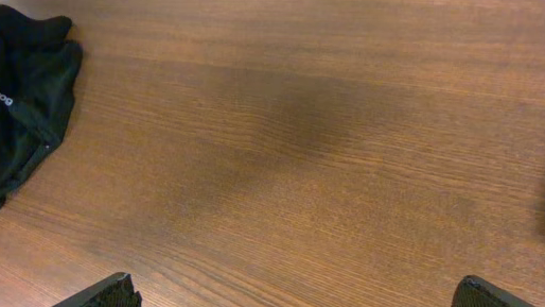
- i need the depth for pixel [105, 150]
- 0.483 metres or so.
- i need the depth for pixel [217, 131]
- 0.427 metres or so.
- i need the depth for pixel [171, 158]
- 0.435 metres or so.
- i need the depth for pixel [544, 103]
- 0.303 metres or so.
